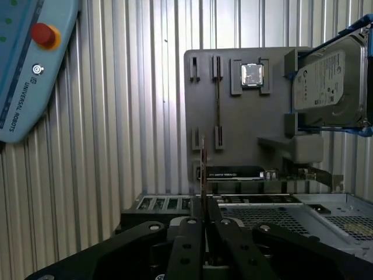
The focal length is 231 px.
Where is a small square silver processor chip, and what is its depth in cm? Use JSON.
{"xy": [252, 74], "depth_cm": 35.3}
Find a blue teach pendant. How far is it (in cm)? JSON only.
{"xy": [28, 58], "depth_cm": 33.8}
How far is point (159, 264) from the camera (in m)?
0.104
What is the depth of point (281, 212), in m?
0.306
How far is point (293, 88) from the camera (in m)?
0.353
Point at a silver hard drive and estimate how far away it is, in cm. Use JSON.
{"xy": [326, 79], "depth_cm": 27.6}
